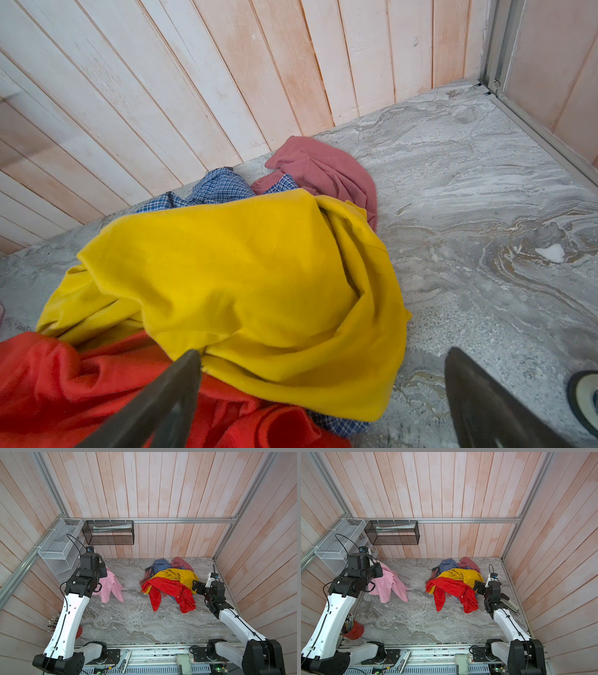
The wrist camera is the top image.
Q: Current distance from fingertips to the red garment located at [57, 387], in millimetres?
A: It's 189 millimetres.
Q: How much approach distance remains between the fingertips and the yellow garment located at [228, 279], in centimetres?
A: It's 6.0 centimetres.
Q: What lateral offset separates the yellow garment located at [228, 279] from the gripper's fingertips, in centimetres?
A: For the yellow garment located at [228, 279]: 5.5 centimetres left.
